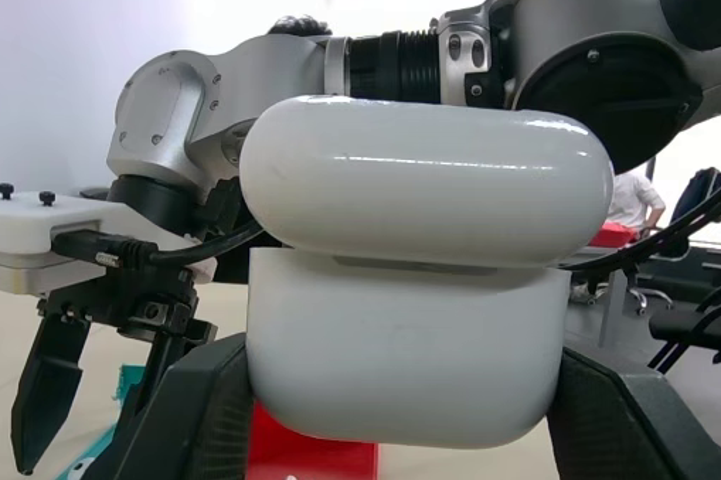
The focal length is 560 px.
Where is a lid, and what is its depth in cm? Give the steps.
Location: (424, 180)
Edge pixels: (241, 170), (609, 196)
Size in the image = sqrt((609 - 241)^2 + (196 - 170)^2) = 369 px
Actual size ≈ 5.0 cm
Distance from the camera = focal length * actual size / size in the image = 560 * 5.0 / 369 = 7.6 cm
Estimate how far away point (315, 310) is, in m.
0.085
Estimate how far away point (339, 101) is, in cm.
7.7
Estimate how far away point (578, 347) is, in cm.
9.0
